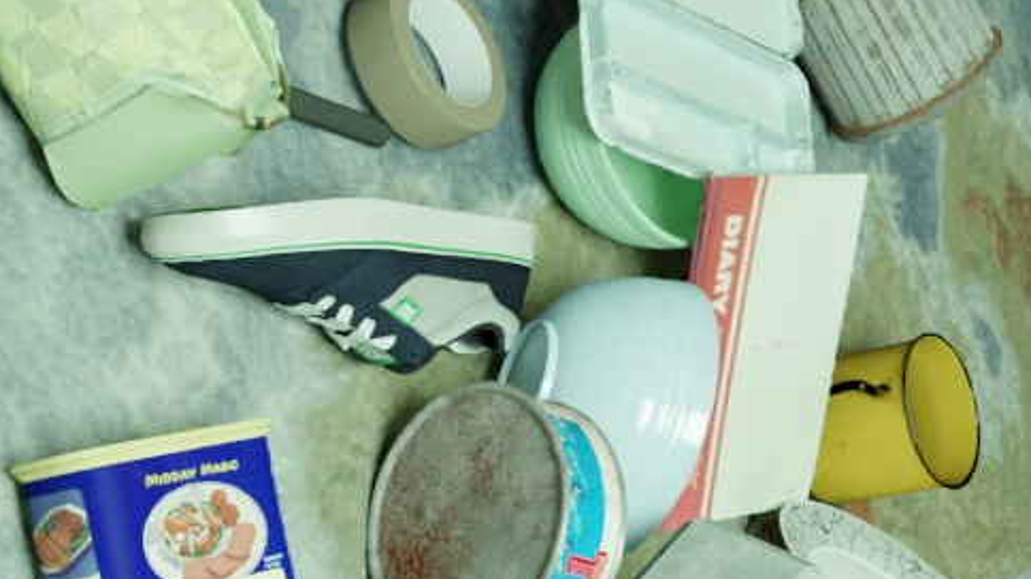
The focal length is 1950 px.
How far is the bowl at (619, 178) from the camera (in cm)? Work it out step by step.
Opposite edges: (542, 66), (689, 247)
Real size parallel to the image plane ≈ 13.4 cm
Size in pixels = √((689 - 542)² + (247 - 66)²) = 233 px
Distance from the camera = focal length · real size / size in pixels = 1950 · 13.4 / 233 = 112.1 cm
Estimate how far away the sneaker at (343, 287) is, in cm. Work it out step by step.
Opposite edges: (140, 247), (524, 304)
Real size parallel to the image plane ≈ 18.5 cm
Size in pixels = √((524 - 140)² + (304 - 247)²) = 388 px
Distance from the camera = focal length · real size / size in pixels = 1950 · 18.5 / 388 = 93.0 cm
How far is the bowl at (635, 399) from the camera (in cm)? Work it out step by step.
Opposite edges: (531, 320), (673, 509)
Real size parallel to the image plane ≈ 12.2 cm
Size in pixels = √((673 - 531)² + (509 - 320)²) = 236 px
Distance from the camera = focal length · real size / size in pixels = 1950 · 12.2 / 236 = 100.8 cm
